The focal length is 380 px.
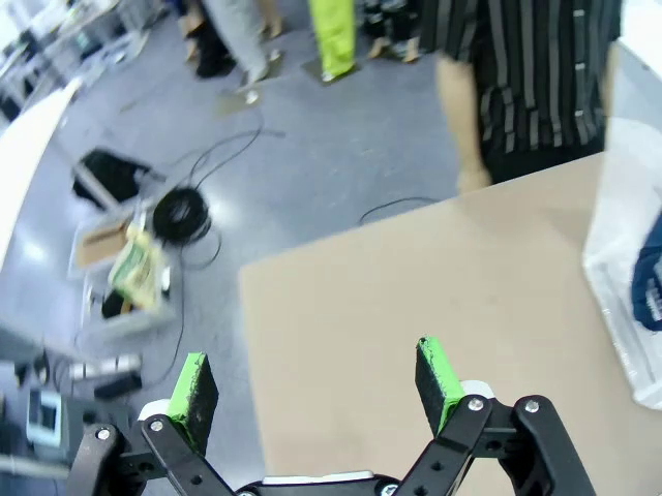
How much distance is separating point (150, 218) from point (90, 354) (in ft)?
2.885

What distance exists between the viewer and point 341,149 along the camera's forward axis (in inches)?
77.28

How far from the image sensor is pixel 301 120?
2168mm

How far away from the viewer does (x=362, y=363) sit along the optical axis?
515mm

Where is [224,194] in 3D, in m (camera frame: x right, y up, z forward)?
(-0.587, 0.323, 2.006)

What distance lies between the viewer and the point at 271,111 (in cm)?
228.3

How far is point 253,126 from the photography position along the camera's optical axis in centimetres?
224.2

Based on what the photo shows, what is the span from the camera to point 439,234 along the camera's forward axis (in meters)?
0.584

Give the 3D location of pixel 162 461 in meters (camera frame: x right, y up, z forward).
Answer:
(-0.041, -0.051, 0.075)

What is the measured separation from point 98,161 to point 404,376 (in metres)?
2.175

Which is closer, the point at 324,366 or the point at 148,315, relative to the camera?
the point at 324,366

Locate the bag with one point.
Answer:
[631,228]

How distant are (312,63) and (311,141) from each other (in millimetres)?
845

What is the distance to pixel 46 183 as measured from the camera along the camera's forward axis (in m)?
2.786

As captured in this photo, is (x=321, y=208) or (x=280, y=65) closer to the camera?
(x=321, y=208)

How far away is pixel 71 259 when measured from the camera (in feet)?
6.175

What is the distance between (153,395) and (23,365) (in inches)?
55.71

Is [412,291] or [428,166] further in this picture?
[428,166]
